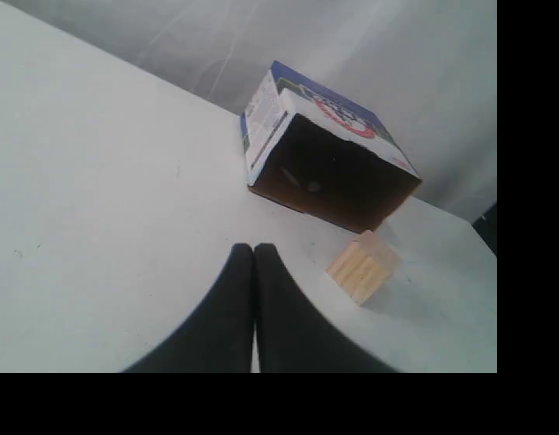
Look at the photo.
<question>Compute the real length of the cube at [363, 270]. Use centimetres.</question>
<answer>8.3</answer>
